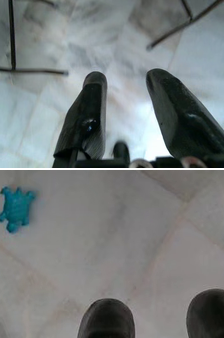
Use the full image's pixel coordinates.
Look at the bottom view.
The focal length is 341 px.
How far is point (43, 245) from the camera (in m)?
0.694
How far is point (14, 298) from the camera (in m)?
0.693
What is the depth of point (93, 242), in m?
0.684
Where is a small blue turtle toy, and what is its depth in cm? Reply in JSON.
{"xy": [16, 207], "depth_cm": 68.6}
